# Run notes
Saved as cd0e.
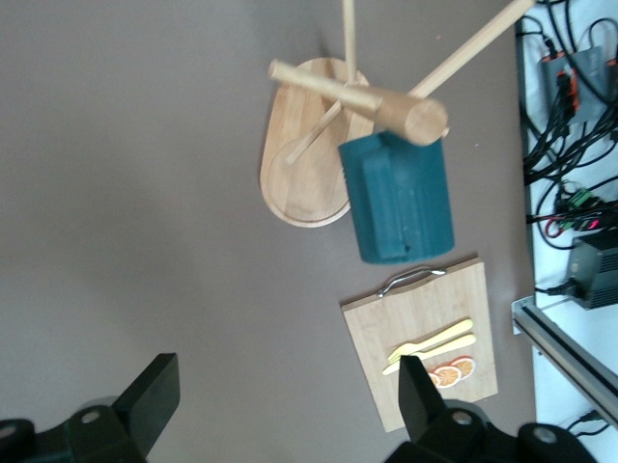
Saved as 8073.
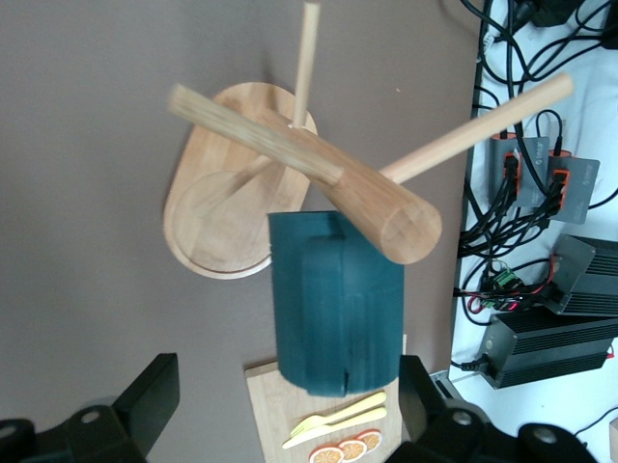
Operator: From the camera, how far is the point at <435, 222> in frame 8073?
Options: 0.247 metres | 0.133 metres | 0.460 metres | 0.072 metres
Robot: 0.133 metres
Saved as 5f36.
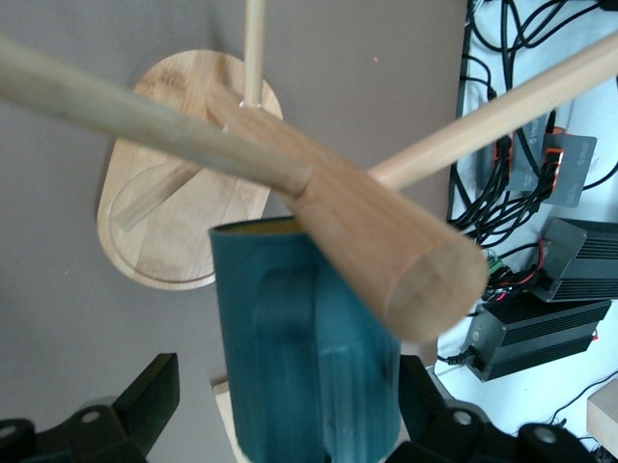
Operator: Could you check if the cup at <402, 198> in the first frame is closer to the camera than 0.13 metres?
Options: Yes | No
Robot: No
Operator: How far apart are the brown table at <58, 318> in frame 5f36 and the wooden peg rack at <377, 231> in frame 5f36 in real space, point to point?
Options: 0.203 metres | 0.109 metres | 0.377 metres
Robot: 0.377 metres
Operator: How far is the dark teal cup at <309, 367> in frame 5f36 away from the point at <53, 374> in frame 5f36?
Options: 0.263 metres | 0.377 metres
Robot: 0.377 metres
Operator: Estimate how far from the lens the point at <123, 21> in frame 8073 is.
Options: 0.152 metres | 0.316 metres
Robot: 0.316 metres
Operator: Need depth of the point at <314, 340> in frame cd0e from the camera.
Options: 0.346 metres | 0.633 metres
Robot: 0.633 metres
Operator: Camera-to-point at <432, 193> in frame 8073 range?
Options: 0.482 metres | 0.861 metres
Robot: 0.482 metres
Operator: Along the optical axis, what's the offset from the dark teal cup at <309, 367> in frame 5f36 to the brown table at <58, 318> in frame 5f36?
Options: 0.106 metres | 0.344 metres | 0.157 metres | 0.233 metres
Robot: 0.233 metres
